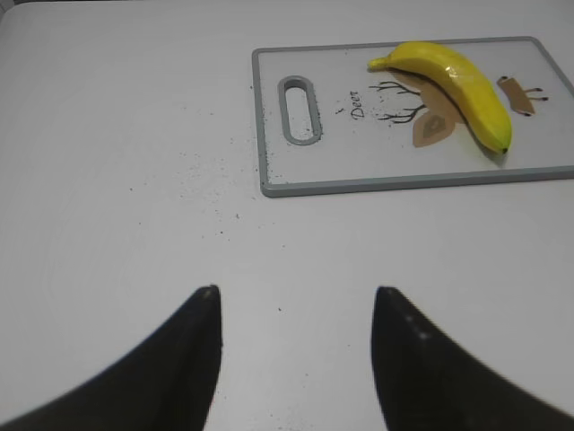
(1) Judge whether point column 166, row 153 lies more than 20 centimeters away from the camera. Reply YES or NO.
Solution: YES
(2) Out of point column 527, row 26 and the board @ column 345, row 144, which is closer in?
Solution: Of point column 527, row 26 and the board @ column 345, row 144, the lower depth value goes to the board @ column 345, row 144.
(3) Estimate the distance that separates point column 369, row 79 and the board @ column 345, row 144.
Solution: As the crow flies, point column 369, row 79 to the board @ column 345, row 144 is 10.6 centimeters.
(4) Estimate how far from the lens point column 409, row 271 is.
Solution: The range from the camera to point column 409, row 271 is 36.5 centimeters.
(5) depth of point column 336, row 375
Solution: Point column 336, row 375 lies at roughly 31.8 centimeters from the camera.
